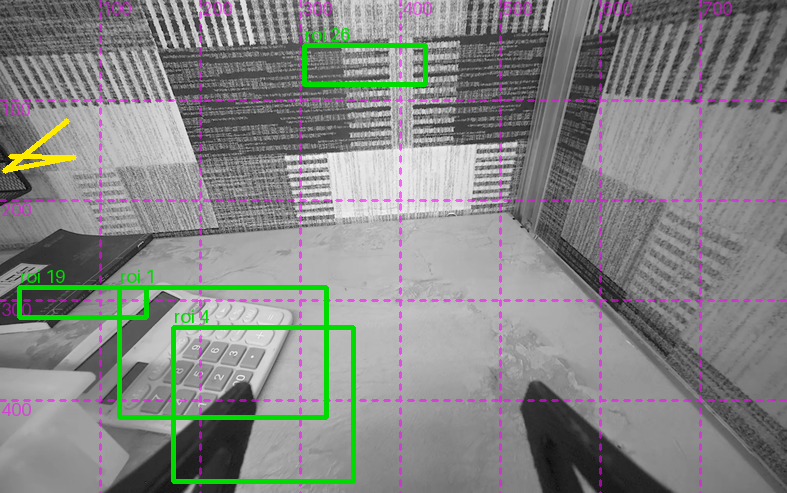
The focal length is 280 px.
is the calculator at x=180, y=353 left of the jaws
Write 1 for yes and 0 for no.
1
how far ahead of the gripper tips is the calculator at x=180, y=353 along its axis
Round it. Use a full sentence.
Counting only the direction the gripper points, the calculator at x=180, y=353 is ahead of the jaw tips by 11 centimeters.
